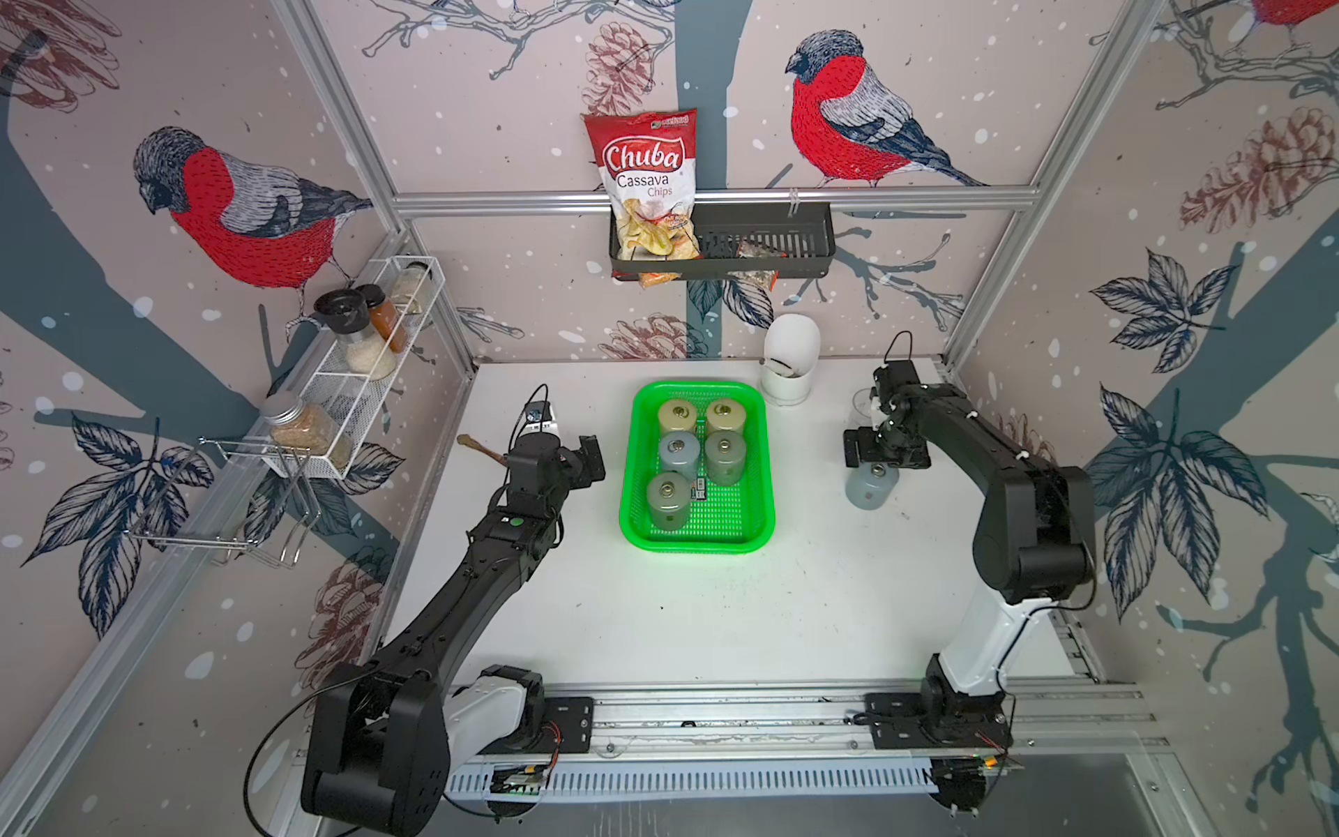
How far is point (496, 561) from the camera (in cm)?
54.4
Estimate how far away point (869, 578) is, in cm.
89.9
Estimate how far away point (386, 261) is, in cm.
89.7
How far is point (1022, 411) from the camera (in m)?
1.037
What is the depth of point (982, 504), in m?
0.539
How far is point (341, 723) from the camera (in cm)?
40.1
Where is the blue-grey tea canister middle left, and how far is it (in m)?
(678, 451), 0.951 m
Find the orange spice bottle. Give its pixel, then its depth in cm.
(385, 318), 76.5 cm
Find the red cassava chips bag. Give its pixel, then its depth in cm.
(653, 197), 85.4 cm
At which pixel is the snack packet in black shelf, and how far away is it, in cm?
(767, 278), 91.1 cm
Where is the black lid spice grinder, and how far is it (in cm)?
(364, 351), 74.7 cm
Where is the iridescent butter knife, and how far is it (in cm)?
(462, 439), 108.2 cm
